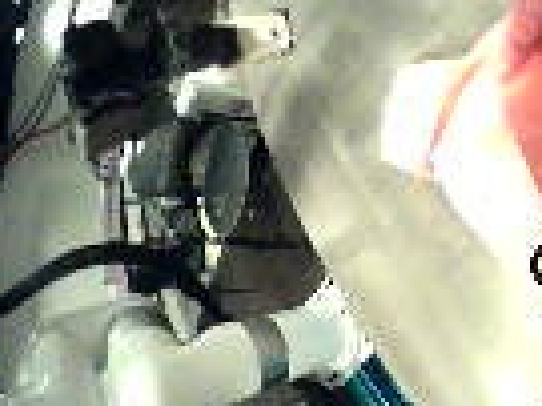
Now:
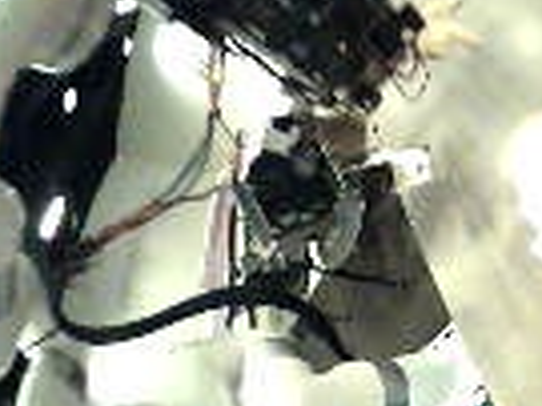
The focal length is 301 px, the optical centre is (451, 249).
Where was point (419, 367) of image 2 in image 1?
[297, 322]
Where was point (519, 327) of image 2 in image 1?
[388, 257]
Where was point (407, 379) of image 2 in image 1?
[285, 336]
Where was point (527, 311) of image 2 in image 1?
[395, 238]
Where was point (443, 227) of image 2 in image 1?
[304, 158]
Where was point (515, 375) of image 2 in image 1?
[391, 313]
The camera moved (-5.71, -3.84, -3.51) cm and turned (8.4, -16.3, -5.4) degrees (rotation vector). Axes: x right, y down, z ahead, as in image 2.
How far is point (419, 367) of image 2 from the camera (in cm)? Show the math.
Same point in image 1: (297, 322)
Lens distortion: too large to triangulate
Estimated depth: about 43.5 cm
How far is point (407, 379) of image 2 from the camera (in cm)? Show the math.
Same point in image 1: (285, 336)
Lens distortion: too large to triangulate
Estimated depth: about 40.5 cm
